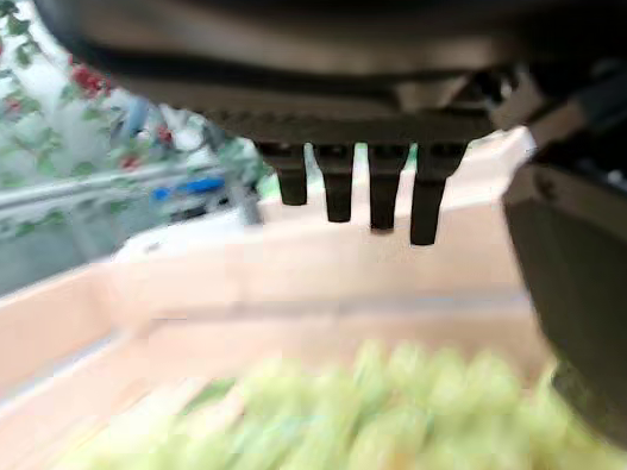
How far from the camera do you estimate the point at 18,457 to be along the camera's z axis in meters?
0.265

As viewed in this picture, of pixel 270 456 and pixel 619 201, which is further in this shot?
pixel 270 456

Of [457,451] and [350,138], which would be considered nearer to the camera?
[350,138]

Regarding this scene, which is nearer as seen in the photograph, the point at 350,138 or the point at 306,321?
the point at 350,138

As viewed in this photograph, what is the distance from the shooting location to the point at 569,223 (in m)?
0.056

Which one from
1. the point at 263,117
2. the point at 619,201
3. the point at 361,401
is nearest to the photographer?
the point at 619,201

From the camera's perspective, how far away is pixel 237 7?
0.046m

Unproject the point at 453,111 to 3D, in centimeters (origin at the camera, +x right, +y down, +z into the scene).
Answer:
(2.5, -2.2, 6.4)

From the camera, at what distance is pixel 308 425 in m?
0.129

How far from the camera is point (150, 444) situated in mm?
153

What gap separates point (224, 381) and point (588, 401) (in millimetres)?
278

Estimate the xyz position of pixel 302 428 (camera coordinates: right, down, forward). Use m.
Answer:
(-0.004, 0.070, 0.129)

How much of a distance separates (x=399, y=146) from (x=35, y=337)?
1.056 ft

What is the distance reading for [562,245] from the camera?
0.059 m

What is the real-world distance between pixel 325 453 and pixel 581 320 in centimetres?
9.3

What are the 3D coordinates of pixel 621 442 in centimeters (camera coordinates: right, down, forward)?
(6.3, 4.2, 6.5)

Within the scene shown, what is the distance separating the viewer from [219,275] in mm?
285

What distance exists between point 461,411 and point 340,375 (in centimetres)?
4.8

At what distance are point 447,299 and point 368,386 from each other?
7.8cm

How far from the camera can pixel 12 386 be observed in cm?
27.7

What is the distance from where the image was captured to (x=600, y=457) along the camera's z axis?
0.095m

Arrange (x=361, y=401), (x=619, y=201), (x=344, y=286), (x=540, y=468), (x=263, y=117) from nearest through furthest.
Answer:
(x=619, y=201) → (x=263, y=117) → (x=540, y=468) → (x=361, y=401) → (x=344, y=286)

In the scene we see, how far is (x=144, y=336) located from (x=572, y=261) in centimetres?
35.4
